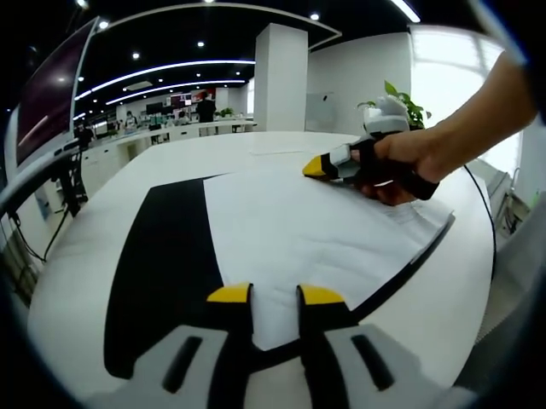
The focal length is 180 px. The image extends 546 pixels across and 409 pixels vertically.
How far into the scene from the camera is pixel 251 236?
0.17 m

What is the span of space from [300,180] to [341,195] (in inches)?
3.06

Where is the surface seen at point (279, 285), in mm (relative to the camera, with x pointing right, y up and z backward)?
(3, -60, -122)

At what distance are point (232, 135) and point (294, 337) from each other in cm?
99.1

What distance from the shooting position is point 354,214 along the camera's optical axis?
0.660 feet

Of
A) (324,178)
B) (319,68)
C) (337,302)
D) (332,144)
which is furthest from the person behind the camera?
(319,68)

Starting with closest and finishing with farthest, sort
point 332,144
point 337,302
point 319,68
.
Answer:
point 337,302 → point 332,144 → point 319,68

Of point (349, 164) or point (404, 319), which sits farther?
point (349, 164)

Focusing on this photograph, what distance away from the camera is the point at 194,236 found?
0.17m

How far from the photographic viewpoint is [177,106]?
3.78m

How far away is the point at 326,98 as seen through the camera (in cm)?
289.0

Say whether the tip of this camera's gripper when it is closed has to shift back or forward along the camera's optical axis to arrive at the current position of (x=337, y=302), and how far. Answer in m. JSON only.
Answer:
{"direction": "back", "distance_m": 0.036}

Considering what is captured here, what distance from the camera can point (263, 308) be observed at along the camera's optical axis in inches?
4.12

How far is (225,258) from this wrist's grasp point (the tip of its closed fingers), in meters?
0.06

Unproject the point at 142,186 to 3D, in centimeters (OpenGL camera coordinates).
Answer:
(-27.2, 3.7, -29.3)

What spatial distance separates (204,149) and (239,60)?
198.85 inches

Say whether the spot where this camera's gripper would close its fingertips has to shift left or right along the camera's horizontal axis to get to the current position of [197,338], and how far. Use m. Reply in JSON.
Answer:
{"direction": "left", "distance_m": 0.032}

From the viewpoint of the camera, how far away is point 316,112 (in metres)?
3.23

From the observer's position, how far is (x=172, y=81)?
4.57 m

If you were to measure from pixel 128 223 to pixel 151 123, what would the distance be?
5792 mm

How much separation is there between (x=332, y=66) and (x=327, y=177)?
3.82m

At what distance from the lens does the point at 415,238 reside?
6.05 inches

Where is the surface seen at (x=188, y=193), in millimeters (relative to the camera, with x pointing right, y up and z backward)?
(-137, 16, -260)

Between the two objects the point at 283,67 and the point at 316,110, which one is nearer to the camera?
the point at 283,67

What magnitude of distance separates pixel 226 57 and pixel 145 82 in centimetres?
269.8

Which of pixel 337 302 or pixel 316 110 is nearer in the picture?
pixel 337 302

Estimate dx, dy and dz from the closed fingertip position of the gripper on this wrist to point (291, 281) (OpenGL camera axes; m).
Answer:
(0.009, 0.001, -0.010)
